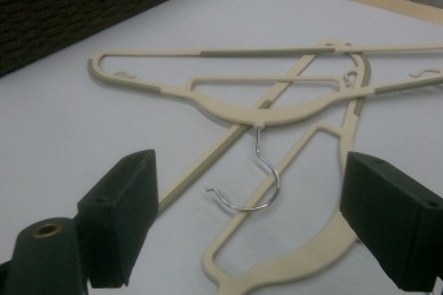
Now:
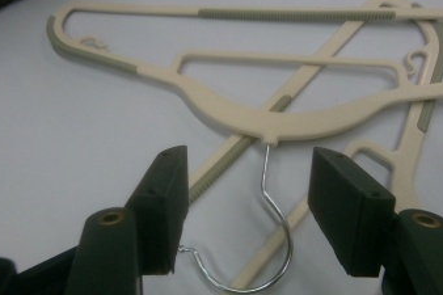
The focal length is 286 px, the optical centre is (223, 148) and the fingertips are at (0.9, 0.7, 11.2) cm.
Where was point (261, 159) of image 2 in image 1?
[254, 139]
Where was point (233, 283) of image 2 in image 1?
[243, 206]
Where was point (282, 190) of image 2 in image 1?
[270, 156]
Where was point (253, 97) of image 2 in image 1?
[245, 102]
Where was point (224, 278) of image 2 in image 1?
[236, 205]
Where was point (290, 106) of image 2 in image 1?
[271, 106]
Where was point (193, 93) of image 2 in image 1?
[203, 102]
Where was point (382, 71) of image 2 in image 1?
[329, 83]
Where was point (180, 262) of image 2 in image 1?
[204, 201]
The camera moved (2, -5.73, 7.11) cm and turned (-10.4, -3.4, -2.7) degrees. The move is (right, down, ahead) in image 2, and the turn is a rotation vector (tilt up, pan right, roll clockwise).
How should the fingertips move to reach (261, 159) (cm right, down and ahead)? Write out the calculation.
Match in image 1: (254, 139)
Lens distortion: small
Corrected for the turn = (254, 139) rotated by (10.4, 3.4, 2.7) degrees = (274, 88)
Shift in y = 88 - 159 = -71 px
Pixels from centre = 88 - 148 = -60 px
Depth = (focal length * move down - pixels from centre * move ahead) / shift = (286 * (-5.73) - (-60) * 7.11) / (-71) = (-1638.78 - (-426.6)) / (-71) = -1212.18 / (-71) = 17.1 cm
Right of the camera = (x - centre x) * depth / focal length = (261 - 223) * 17.1 / 286 = 2.3 cm
Down from the camera = (y - centre y) * depth / focal length = (159 - 148) * 17.1 / 286 = 0.7 cm
From the fingertips = (right, down, depth) - fingertips = (2.3, 0.7, 17.1) - (0.9, 0.7, 11.2) = (1.4, 0.0, 5.9) cm
Would the fingertips close on that exact spot? no
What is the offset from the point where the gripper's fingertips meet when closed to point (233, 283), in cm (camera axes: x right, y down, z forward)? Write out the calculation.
Match in image 1: (243, 206)
Lens distortion: small
Corrected for the turn = (243, 206) rotated by (10.4, 3.4, 2.7) degrees = (258, 155)
Shift in y = 155 - 283 = -128 px
Pixels from centre = 155 - 148 = 7 px
Depth = (focal length * move down - pixels from centre * move ahead) / shift = (286 * (-5.73) - 7 * 7.11) / (-128) = (-1638.78 - 49.77) / (-128) = -1688.55 / (-128) = 13.2 cm
Right of the camera = (x - centre x) * depth / focal length = (233 - 223) * 13.2 / 286 = 0.5 cm
Down from the camera = (y - centre y) * depth / focal length = (283 - 148) * 13.2 / 286 = 6.2 cm
From the fingertips = (right, down, depth) - fingertips = (0.5, 6.2, 13.2) - (0.9, 0.7, 11.2) = (-0.4, 5.5, 2.0) cm
Would the fingertips close on that exact spot? no
